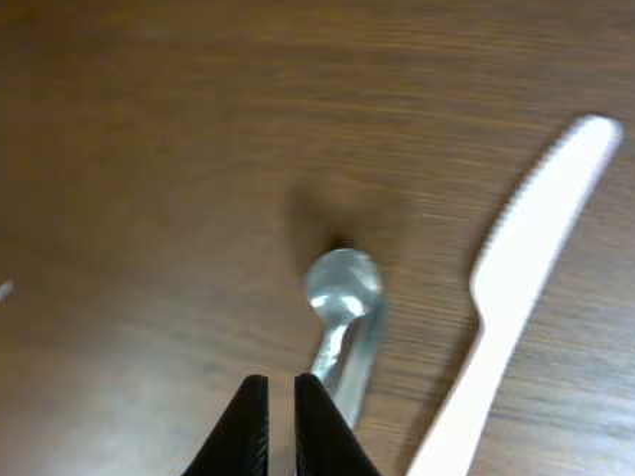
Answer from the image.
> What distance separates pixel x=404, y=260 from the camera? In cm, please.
18.4 cm.
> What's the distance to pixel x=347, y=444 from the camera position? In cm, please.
6.6 cm.
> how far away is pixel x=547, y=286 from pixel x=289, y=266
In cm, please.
9.8 cm.
